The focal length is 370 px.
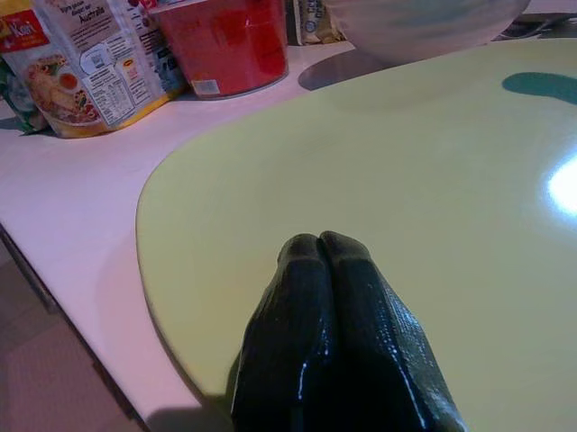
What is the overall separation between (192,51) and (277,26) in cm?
8.1

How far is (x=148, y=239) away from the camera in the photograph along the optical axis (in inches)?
5.70

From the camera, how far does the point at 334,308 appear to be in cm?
6.9

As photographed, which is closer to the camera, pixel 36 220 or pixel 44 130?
pixel 36 220

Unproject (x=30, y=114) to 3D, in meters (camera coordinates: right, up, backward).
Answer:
(-0.268, 0.105, -0.373)

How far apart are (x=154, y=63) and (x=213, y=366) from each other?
1.125ft

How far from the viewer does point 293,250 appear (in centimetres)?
8.9

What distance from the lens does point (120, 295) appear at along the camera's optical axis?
0.146 meters

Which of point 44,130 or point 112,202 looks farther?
point 44,130

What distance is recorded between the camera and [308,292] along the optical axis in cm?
6.8

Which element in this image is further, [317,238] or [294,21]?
[294,21]

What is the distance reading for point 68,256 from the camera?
0.180 metres

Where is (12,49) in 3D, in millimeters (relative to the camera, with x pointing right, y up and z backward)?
(-226, 136, -295)

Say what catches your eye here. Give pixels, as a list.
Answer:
- green plate (424, 180)

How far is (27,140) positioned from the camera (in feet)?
1.216

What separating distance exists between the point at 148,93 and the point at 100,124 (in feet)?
0.193

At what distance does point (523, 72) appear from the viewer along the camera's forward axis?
0.208 metres

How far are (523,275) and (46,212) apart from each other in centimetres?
25.2
